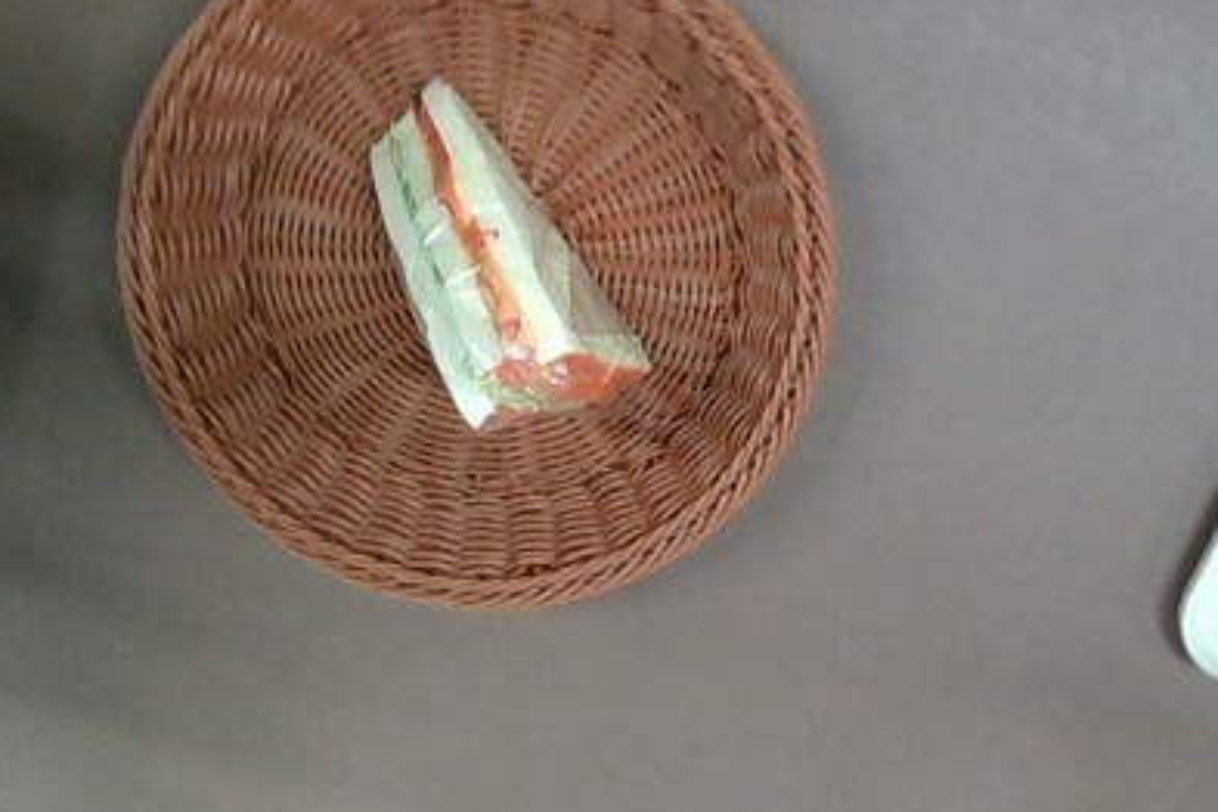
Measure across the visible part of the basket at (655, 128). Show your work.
Actual size ≈ 29.0 cm
Edge pixels: (134, 340), (819, 169)
Size in pixels = √((819 − 134)² + (340 − 169)²) = 706 px
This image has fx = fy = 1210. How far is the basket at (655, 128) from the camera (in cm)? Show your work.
Distance = focal length × actual size / size in pixels = 1210 × 29.0 / 706 = 49.7 cm
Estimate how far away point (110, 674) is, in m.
0.597
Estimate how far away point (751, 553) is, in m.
0.579
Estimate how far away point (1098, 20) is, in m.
0.516
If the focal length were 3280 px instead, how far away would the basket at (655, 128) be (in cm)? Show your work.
Distance = focal length × actual size / size in pixels = 3280 × 29.0 / 706 = 134.7 cm
